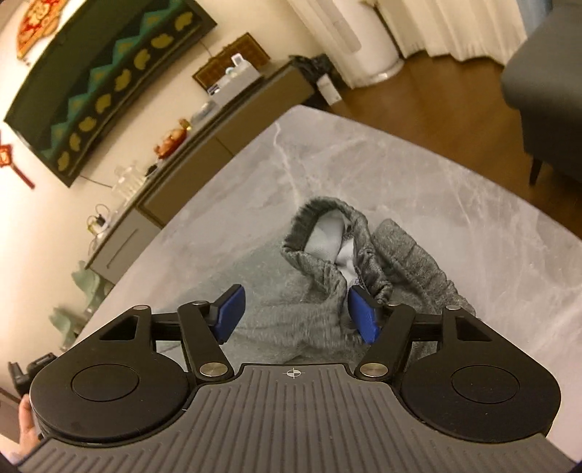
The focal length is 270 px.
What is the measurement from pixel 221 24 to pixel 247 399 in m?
1.760

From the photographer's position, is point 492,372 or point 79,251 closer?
point 492,372

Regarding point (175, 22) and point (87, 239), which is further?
point (87, 239)

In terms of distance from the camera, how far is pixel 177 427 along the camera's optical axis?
4.2 centimetres

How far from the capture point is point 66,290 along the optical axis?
64.59 inches

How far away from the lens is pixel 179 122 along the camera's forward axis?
1415mm

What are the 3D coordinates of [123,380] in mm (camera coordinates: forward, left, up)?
(49, 42, -34)

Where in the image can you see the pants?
[327,254]

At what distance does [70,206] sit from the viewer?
4.484 feet

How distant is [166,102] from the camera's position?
1.319 m

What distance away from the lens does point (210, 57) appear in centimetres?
127.3

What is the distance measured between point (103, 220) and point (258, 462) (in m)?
1.994

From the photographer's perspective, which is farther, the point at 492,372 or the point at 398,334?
the point at 398,334

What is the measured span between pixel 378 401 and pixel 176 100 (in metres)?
1.708

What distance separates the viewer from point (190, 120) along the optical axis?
1.441 metres

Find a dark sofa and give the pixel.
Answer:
(546, 91)

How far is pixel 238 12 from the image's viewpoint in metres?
1.151

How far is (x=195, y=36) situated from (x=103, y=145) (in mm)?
851

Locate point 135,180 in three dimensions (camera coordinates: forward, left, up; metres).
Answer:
(1.480, 1.024, 0.378)
